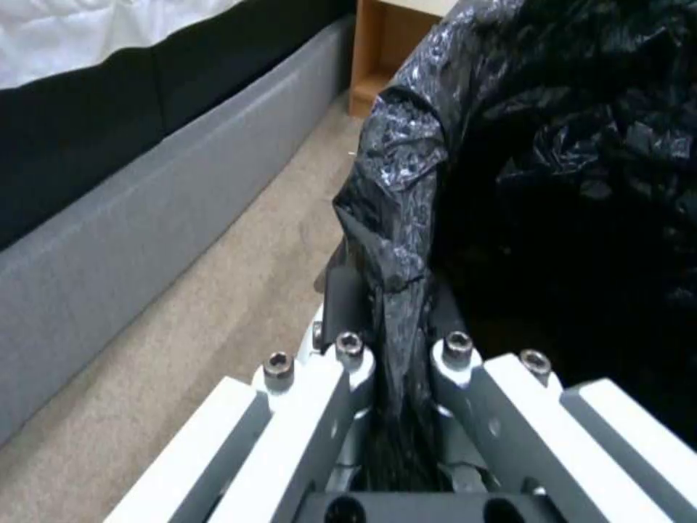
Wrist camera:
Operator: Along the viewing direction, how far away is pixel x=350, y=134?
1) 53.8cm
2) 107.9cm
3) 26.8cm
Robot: 2
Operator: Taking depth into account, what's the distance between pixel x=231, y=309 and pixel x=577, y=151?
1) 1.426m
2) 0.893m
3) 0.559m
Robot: 3
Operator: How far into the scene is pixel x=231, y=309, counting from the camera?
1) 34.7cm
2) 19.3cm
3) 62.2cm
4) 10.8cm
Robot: 3
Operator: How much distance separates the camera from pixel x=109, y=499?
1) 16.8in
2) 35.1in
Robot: 1
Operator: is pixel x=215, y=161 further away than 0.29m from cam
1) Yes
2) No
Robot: 1
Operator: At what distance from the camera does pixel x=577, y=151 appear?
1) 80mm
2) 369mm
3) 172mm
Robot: 3
